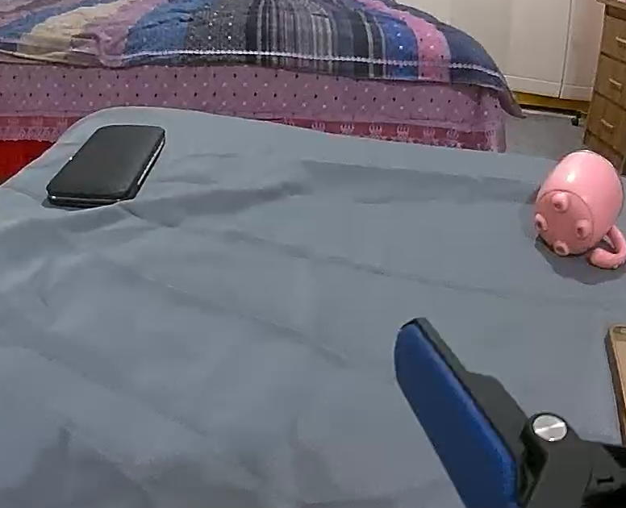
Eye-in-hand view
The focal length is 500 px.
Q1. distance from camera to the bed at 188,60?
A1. Around 111.6 cm

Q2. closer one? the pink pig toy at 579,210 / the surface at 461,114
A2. The pink pig toy at 579,210

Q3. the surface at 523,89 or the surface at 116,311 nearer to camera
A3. The surface at 116,311

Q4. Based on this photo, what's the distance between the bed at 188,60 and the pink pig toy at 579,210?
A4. Around 101.2 cm

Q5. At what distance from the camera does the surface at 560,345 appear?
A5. Around 30.1 cm

